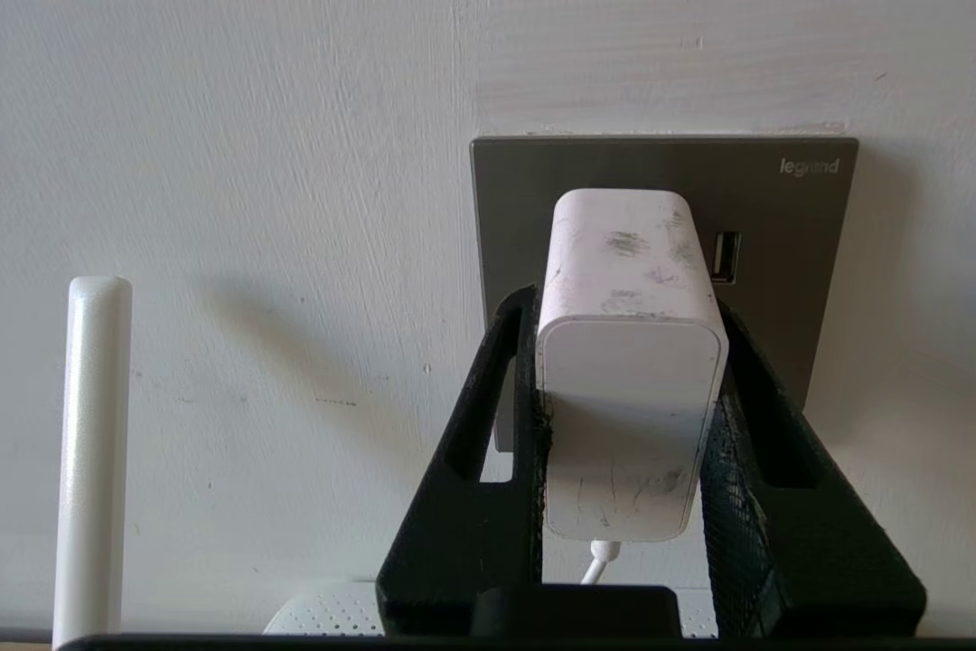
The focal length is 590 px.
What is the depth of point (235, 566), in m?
0.207
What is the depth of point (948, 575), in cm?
18.1
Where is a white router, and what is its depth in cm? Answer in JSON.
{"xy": [323, 615], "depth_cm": 19.4}
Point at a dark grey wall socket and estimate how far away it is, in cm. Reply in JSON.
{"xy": [779, 234], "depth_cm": 13.4}
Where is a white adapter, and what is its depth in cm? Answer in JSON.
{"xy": [631, 361], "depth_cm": 9.1}
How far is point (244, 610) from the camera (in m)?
0.216
